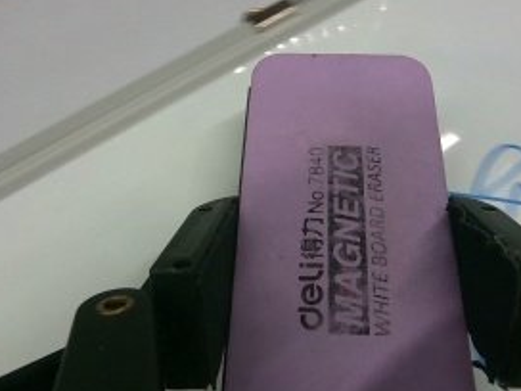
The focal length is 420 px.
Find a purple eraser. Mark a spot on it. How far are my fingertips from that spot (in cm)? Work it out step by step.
Where the fingertips would meet: at (338, 242), depth ≈ 11.4 cm
Purple eraser: at (349, 367), depth ≈ 7.8 cm
Forward = object depth - fingertip depth = 7.8 - 11.4 = -3.6 cm
Right of the fingertips ≈ -0.1 cm
Down from the fingertips ≈ 2.1 cm
Straight-line distance = sqrt(forward^2 + right^2 + down^2) = sqrt((-3.6)^2 + (-0.1)^2 + 2.1^2) = 4.2 cm
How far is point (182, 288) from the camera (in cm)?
6.7
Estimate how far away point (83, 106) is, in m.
0.165
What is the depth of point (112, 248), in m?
0.133
